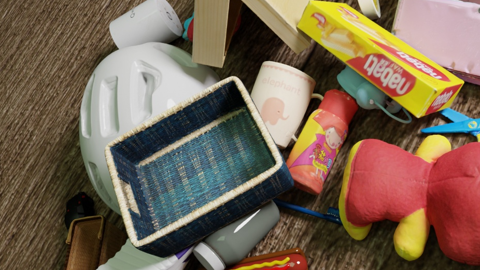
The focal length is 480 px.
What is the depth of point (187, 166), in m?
0.53
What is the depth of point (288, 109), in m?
0.62
